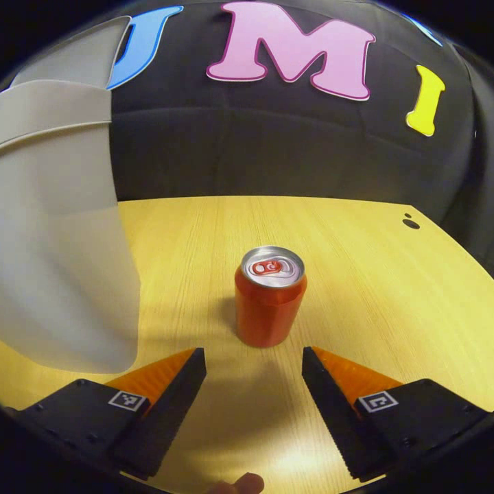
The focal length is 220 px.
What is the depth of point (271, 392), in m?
0.191
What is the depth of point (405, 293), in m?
0.318
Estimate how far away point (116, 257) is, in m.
0.206
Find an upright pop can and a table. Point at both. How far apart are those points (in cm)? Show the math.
Upright pop can: pixel (269, 296), depth: about 18.1 cm
Table: pixel (401, 288), depth: about 32.8 cm
Difference in the image plane: about 24.7 cm
Depth difference = 32.8 - 18.1 = 14.7 cm
Distance = sqrt(difference in the image plane^2 + depth difference^2) = sqrt(24.7^2 + 14.7^2) = 28.7 cm
